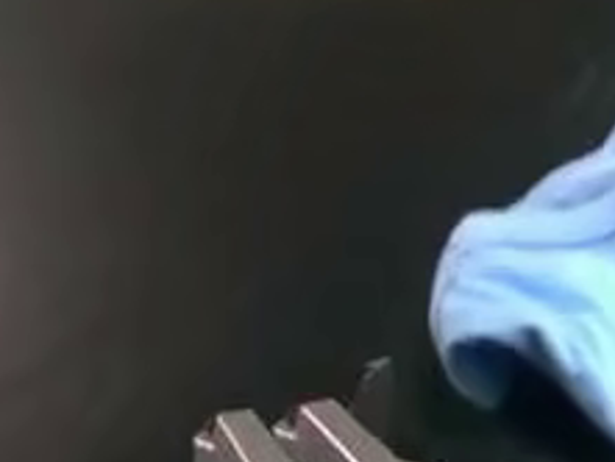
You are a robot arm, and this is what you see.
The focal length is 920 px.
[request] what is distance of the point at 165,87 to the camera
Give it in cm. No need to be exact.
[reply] 52 centimetres
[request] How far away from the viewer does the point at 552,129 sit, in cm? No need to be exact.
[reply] 38 centimetres
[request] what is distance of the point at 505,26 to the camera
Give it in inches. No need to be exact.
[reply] 18 inches
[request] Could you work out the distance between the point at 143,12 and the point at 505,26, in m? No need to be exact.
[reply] 0.25 metres
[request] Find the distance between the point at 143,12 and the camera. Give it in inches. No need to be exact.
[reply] 24 inches
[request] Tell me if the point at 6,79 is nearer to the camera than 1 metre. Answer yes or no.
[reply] Yes
